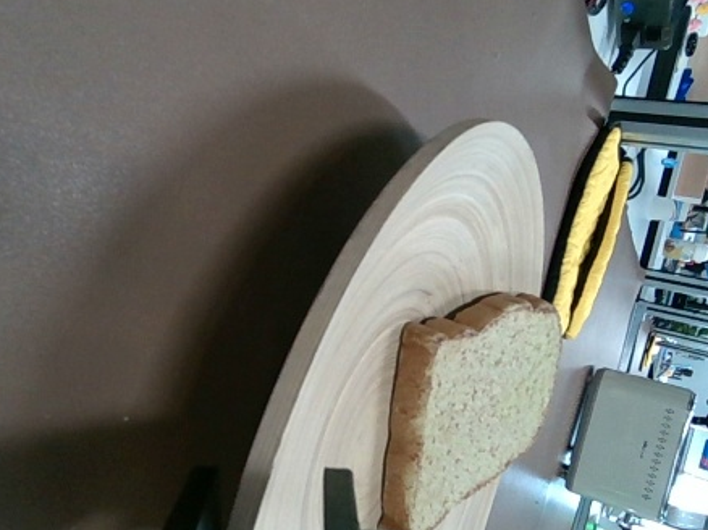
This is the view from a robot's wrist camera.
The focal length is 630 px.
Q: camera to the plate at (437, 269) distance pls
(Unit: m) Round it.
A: 0.29 meters
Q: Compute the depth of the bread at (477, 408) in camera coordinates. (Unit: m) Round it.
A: 0.32 meters
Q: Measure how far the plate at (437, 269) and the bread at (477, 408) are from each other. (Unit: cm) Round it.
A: 8 centimeters
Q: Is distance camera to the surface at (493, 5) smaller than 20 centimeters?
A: No
